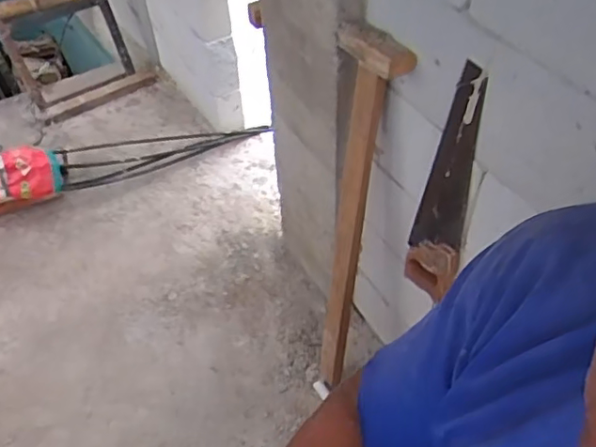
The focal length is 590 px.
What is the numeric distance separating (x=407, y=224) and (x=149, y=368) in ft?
2.701

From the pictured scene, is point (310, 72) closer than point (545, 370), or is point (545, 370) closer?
point (545, 370)

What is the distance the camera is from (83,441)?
1454 millimetres

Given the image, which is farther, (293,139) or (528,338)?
(293,139)

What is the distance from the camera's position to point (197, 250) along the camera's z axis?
1832 millimetres

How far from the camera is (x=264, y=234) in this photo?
1.857 metres

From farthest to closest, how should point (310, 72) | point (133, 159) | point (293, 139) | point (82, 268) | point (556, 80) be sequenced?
point (133, 159), point (82, 268), point (293, 139), point (310, 72), point (556, 80)

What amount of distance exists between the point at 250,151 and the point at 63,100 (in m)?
0.822

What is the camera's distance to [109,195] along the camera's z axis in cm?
200.2

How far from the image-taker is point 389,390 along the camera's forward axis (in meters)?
0.400

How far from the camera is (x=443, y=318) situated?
364mm

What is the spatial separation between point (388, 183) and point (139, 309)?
0.901 metres

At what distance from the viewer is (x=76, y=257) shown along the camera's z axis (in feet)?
6.075

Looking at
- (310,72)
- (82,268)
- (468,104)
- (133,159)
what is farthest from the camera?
(133,159)

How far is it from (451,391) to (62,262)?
172.5 centimetres

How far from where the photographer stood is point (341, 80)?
3.548 ft

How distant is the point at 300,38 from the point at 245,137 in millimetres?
988

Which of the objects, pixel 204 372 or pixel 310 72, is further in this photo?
pixel 204 372

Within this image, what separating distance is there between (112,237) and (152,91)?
28.27 inches

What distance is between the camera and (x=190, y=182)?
2005mm

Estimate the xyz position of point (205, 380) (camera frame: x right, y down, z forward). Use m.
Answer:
(-0.248, 0.422, 1.575)

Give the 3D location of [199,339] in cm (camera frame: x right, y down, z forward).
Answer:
(-27.5, 32.5, 164.2)

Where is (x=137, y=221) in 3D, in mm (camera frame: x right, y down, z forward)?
(-524, -8, 1919)
